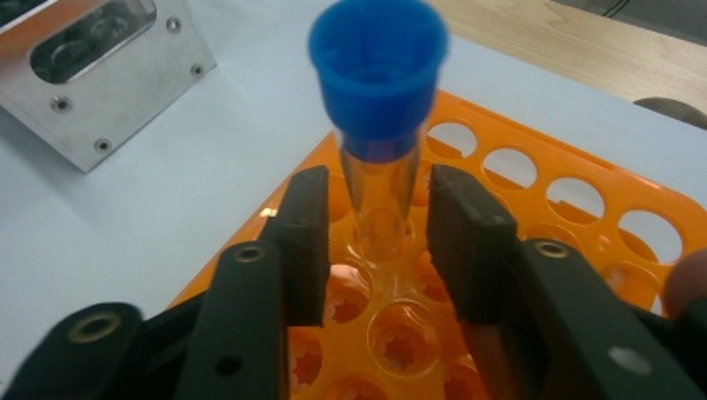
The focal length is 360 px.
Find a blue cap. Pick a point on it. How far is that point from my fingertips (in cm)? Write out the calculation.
Where the fingertips would meet: at (381, 220), depth ≈ 11.2 cm
Blue cap: at (376, 37), depth ≈ 4.7 cm
Forward = object depth − fingertip depth = 4.7 − 11.2 = -6.5 cm
Right of the fingertips ≈ -0.6 cm
Down from the fingertips ≈ -2.8 cm
Total distance = √(forward² + right² + down²) = √((-6.5)² + (-0.6)² + (-2.8)²) = 7.1 cm
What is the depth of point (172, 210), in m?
0.18
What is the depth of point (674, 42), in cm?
24.7
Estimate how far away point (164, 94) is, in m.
0.21
